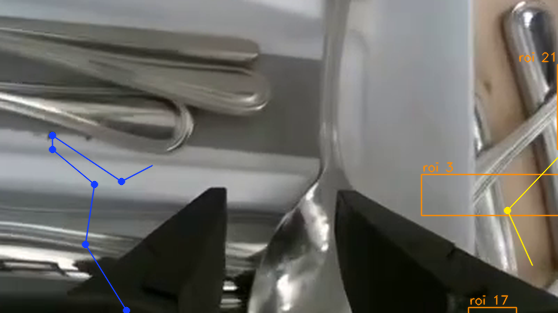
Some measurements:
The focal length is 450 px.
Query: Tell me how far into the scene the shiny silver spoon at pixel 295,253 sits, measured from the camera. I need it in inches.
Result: 5.5 inches
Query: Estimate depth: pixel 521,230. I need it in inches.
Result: 6.9 inches
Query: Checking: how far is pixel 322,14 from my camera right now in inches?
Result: 5.8 inches
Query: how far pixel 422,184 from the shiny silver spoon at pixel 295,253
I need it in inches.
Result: 1.7 inches
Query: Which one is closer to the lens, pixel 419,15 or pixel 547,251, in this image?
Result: pixel 419,15
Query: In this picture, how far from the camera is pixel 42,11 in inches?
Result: 5.0 inches
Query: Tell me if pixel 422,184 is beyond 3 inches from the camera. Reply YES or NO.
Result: YES
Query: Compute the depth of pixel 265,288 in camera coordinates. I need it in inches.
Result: 5.5 inches
